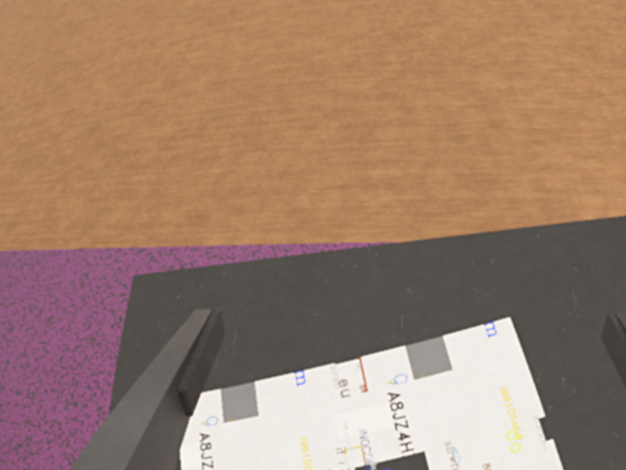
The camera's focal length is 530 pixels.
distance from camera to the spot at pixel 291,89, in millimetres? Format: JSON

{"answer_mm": 2122}

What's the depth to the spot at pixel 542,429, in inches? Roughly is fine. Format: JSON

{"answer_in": 14}

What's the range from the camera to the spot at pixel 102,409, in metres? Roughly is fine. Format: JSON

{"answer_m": 0.46}

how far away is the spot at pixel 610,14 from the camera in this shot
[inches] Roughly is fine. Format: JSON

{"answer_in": 79}

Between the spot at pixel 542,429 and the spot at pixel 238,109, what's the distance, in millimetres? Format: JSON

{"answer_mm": 1959}

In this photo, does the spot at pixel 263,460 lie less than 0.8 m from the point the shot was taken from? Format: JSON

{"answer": true}

